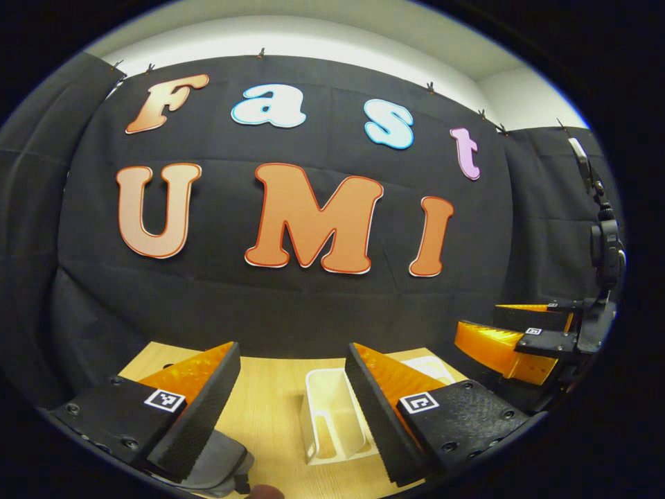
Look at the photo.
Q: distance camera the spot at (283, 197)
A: Around 23.7 inches.
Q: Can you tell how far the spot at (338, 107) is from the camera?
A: Around 24.3 inches.
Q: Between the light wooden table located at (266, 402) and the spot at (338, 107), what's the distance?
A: Roughly 41.8 inches in a straight line.
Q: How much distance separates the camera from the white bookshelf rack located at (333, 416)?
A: That's 15.1 inches.
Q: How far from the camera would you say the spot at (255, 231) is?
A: I'd say 23.6 inches.
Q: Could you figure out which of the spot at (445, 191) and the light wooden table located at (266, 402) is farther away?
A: The farther one is the spot at (445, 191).
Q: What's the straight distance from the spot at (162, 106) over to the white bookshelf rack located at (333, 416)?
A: Looks like 48.4 inches.
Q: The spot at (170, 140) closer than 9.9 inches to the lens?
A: No
